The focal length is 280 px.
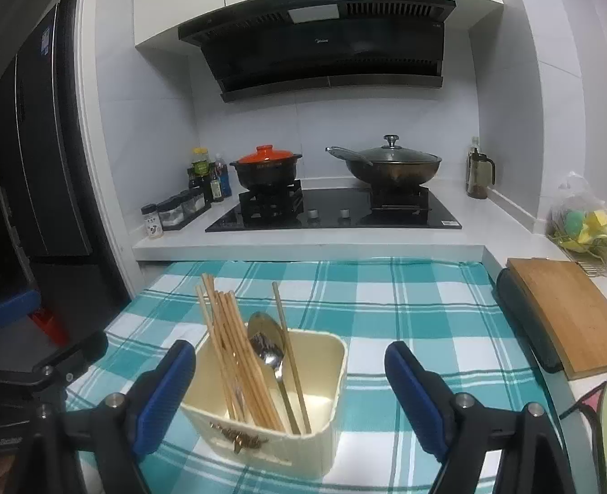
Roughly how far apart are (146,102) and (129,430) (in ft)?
3.557

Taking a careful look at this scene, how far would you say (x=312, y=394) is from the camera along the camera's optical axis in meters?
0.340

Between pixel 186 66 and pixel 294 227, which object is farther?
pixel 186 66

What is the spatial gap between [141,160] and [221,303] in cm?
78.4

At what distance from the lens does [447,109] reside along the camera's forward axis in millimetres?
931

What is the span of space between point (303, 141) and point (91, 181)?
83.1 cm

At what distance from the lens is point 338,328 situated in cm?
46.3

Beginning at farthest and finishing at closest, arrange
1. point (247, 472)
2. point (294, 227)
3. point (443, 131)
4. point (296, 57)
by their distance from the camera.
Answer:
point (443, 131) → point (296, 57) → point (294, 227) → point (247, 472)

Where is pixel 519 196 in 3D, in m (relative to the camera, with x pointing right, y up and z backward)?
(0.697, 0.174, -0.684)

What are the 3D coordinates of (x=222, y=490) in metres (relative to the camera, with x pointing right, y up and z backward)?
(-0.089, -0.275, -0.214)

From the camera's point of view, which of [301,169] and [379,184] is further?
[301,169]

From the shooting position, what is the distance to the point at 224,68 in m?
0.871

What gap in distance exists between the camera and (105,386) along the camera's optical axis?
0.347m

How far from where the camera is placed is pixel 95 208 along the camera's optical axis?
0.665 meters

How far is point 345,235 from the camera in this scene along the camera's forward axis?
0.688 metres

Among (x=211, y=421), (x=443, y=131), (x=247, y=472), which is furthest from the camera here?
(x=443, y=131)

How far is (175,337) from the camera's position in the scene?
470 mm

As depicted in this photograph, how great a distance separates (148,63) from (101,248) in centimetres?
71.7

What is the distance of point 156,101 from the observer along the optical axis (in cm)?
85.4

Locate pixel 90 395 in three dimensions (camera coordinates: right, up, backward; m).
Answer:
(-0.370, -0.252, -0.322)

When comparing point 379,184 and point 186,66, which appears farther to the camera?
point 186,66

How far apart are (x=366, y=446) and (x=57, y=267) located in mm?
1350

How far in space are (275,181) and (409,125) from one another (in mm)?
610
